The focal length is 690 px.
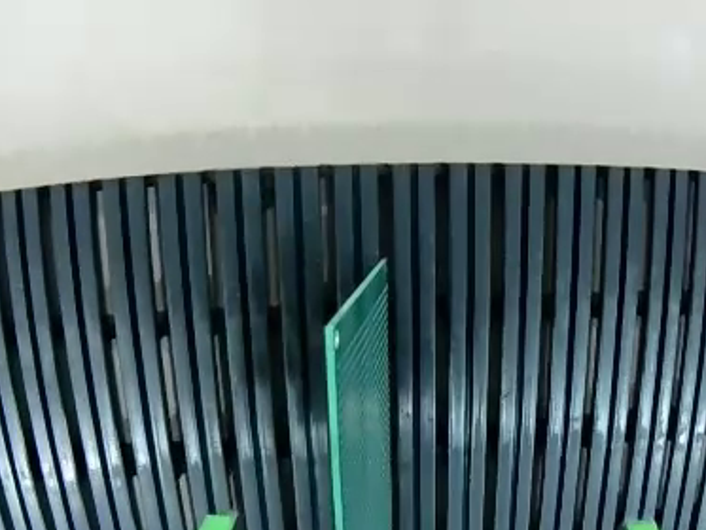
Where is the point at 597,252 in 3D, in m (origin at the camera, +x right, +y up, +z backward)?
(0.072, 0.005, -0.193)

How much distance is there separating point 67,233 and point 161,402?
55 millimetres

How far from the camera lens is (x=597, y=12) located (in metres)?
0.200

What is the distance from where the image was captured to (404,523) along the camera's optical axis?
0.200 metres

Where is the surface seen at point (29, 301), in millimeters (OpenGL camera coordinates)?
(-95, -9, -184)

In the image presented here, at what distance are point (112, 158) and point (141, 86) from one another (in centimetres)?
2.3

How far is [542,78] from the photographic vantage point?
203 mm

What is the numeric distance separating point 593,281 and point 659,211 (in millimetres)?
30

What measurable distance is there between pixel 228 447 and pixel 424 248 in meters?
0.084

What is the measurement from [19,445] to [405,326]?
12.4 cm

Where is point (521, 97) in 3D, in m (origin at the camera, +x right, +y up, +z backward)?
(0.051, 0.053, -0.203)

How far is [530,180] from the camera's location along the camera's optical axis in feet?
0.607

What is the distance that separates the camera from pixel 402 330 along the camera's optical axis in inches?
7.48

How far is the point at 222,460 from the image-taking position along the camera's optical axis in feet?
0.637

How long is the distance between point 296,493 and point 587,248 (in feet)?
0.373

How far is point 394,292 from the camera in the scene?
19.0cm

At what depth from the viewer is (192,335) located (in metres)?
0.190

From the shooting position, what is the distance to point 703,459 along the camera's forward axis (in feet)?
0.677
